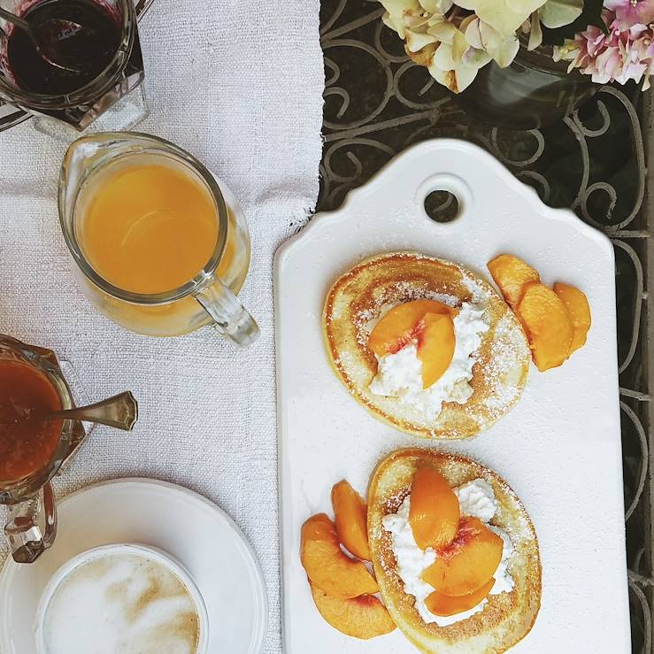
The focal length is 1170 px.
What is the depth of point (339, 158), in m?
0.697
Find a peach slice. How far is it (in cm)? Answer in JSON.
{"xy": [546, 326], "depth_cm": 66.3}
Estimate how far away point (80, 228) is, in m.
0.590
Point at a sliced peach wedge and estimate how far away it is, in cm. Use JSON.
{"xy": [332, 561], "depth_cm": 64.9}
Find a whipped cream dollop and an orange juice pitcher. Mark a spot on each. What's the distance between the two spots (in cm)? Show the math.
Whipped cream dollop: at (424, 558), depth ≈ 63.1 cm
Orange juice pitcher: at (154, 236), depth ≈ 60.4 cm
Offset in the image plane ≈ 22.2 cm
Depth offset = 63.1 - 60.4 = 2.7 cm
Straight-line distance = √(offset in the image plane² + depth offset²) = √(22.2² + 2.7²) = 22.4 cm
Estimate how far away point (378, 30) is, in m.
0.701
